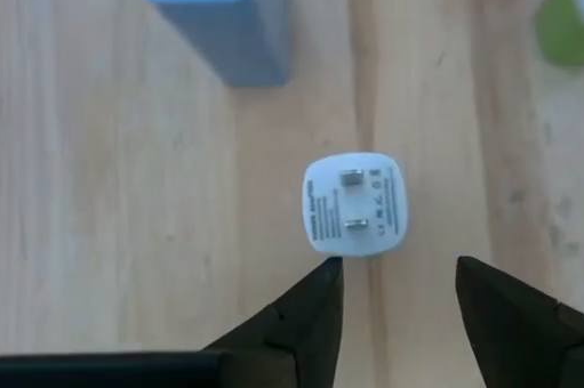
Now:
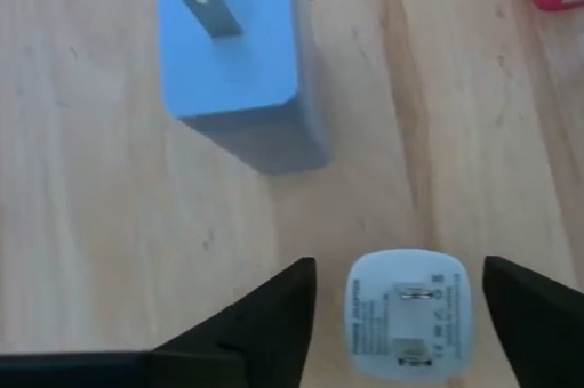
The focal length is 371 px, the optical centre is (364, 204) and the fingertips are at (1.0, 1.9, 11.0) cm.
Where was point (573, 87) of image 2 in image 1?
[505, 40]
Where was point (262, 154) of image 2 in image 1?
[226, 57]
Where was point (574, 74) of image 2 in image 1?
[508, 30]
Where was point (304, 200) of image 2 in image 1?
[263, 116]
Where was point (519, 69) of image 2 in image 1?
[461, 19]
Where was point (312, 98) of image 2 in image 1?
[269, 12]
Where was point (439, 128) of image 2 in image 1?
[386, 64]
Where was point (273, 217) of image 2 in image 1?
[235, 126]
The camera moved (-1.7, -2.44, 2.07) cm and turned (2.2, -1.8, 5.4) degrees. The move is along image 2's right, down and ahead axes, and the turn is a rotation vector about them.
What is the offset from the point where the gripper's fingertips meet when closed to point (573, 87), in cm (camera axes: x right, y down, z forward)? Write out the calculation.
Same point in image 1: (505, 40)
Lens distortion: small
With the camera's turn undone = (505, 40) rotated by (-2.2, 1.8, -5.4) degrees = (501, 42)
Parallax in x = 501 − 573 = -72 px
Pixels from centre = 501 − 364 = 137 px
Depth = (focal length × move right − pixels from centre × move ahead) ÷ parallax = (371 × (-1.7) − 137 × 2.07) ÷ (-72) = (-630.7 − 283.59) ÷ (-72) = -914.29 ÷ (-72) = 12.7 cm
Right of the camera = (x − centre x) × depth ÷ focal length = (573 − 364) × 12.7 ÷ 371 = 7.2 cm
Down from the camera = (y − centre y) × depth ÷ focal length = (87 − 204) × 12.7 ÷ 371 = -4.0 cm
Offset = (right, down, depth) − fingertips = (7.2, -4.0, 12.7) − (1.0, 1.9, 11.0) = (6.2, -5.9, 1.7) cm
Between the fingers? no
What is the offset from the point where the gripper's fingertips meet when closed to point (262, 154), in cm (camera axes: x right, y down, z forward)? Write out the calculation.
Same point in image 1: (226, 57)
Lens distortion: small
With the camera's turn undone = (226, 57) rotated by (-2.2, 1.8, -5.4) degrees = (229, 87)
Parallax in y = 87 − 154 = -67 px
Pixels from centre = 87 − 204 = -117 px
Depth = (focal length × move down − pixels from centre × move ahead) ÷ parallax = (371 × (-2.44) − (-117) × 2.07) ÷ (-67) = (-905.24 − (-242.19)) ÷ (-67) = -663.05 ÷ (-67) = 9.9 cm
Right of the camera = (x − centre x) × depth ÷ focal length = (262 − 364) × 9.9 ÷ 371 = -2.7 cm
Down from the camera = (y − centre y) × depth ÷ focal length = (154 − 204) × 9.9 ÷ 371 = -1.3 cm
Offset = (right, down, depth) − fingertips = (-2.7, -1.3, 9.9) − (1.0, 1.9, 11.0) = (-3.7, -3.2, -1.1) cm
Between the fingers? no
